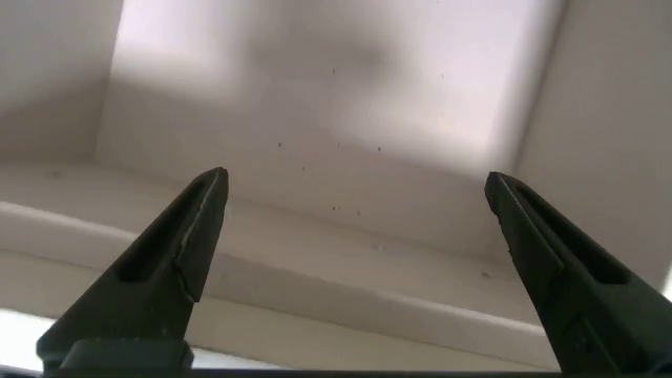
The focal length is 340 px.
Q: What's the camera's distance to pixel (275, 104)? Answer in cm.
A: 26.9cm
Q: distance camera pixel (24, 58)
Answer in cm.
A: 18.9cm
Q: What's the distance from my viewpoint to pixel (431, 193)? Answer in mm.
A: 287mm
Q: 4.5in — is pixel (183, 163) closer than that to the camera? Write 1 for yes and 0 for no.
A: 0
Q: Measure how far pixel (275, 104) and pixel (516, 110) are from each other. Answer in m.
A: 0.194m
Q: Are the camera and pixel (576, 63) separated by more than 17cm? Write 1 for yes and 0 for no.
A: 1
